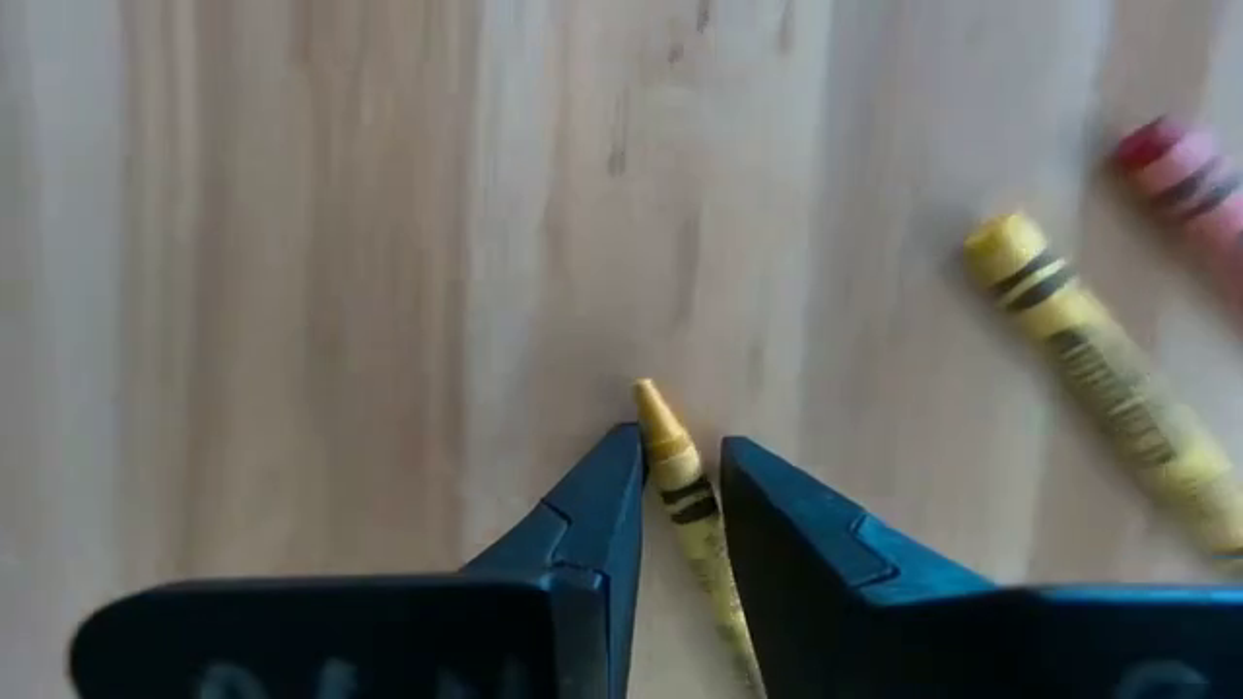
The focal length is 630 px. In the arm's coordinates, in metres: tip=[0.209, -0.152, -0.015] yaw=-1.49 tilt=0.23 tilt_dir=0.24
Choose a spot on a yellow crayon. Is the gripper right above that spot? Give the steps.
Yellow crayon: pixel (671, 457)
Spot straight below the gripper: (693, 458)
Offset right in the picture ≈ -0.004 m
Offset up in the picture ≈ 0.002 m
Picture right, in the arm's axes = (cos(yaw), sin(yaw)) = (cos(-1.49), sin(-1.49)) = (0.081, -0.997)
Picture up, in the arm's axes = (-sin(yaw), cos(yaw)) = (0.997, 0.081)
Move = offset right × picture right + offset up × picture up = -0.004 × (0.081, -0.997) + 0.002 × (0.997, 0.081) = (0.002, 0.004) m
Goal = tip + move = (0.209, -0.152) + (0.002, 0.004) = (0.211, -0.148) m
Distance to move = √(0.002² + 0.004²) = 0.004 m
Lined up (within 0.02 m)? 0.004 < 0.02, so yes
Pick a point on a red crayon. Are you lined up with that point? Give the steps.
Red crayon: pixel (1175, 166)
Spot straight below the gripper: (693, 458)
Offset right in the picture ≈ 0.074 m
Offset up in the picture ≈ 0.049 m
Picture right, in the arm's axes = (cos(yaw), sin(yaw)) = (cos(-1.49), sin(-1.49)) = (0.081, -0.997)
Picture up, in the arm's axes = (-sin(yaw), cos(yaw)) = (0.997, 0.081)
Move = offset right × picture right + offset up × picture up = 0.074 × (0.081, -0.997) + 0.049 × (0.997, 0.081) = (0.055, -0.070) m
Goal = tip + move = (0.209, -0.152) + (0.055, -0.070) = (0.264, -0.222) m
Distance to move = √(0.055² + (-0.070)²) = 0.089 m
Lined up (within 0.02 m)? 0.089 ≥ 0.02, so no
